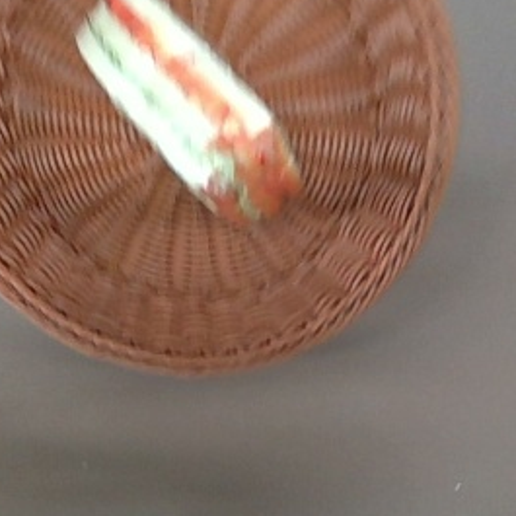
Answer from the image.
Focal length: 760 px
1. narrower than 10 centimeters, the wrapped sandwich wedge?
Yes
2. Which is the more faraway one, the wrapped sandwich wedge or the wicker basket?
The wicker basket
